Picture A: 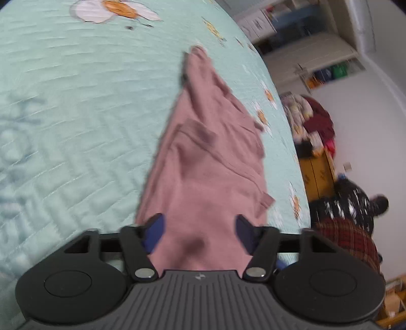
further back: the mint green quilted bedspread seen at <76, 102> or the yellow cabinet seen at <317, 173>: yellow cabinet
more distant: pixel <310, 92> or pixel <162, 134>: pixel <310, 92>
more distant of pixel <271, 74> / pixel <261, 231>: pixel <271, 74>
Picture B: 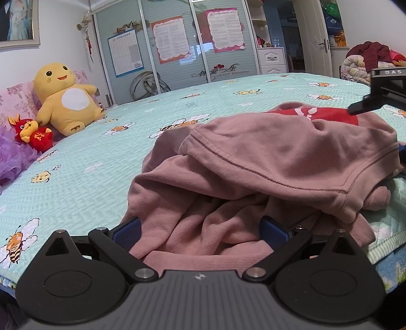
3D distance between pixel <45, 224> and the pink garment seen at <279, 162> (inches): 13
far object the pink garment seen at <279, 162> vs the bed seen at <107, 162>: bed
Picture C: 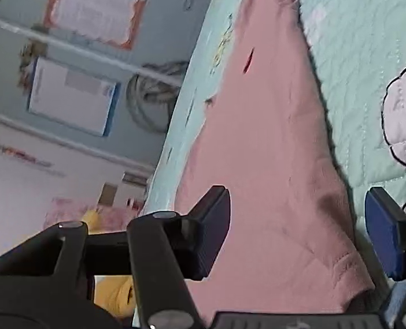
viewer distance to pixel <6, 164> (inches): 104
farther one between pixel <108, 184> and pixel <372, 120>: pixel <108, 184>
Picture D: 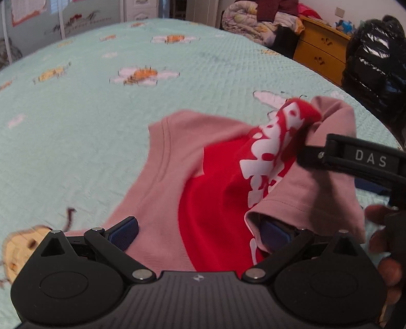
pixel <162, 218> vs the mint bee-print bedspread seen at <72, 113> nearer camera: pixel <162, 218>
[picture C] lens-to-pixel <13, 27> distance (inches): 103
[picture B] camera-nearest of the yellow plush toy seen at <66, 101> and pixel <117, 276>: pixel <117, 276>
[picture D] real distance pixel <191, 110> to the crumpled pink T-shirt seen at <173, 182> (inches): 5
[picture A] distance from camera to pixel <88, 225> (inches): 5
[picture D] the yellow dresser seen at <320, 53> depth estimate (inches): 35
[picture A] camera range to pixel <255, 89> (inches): 28
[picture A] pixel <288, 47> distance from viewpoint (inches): 96
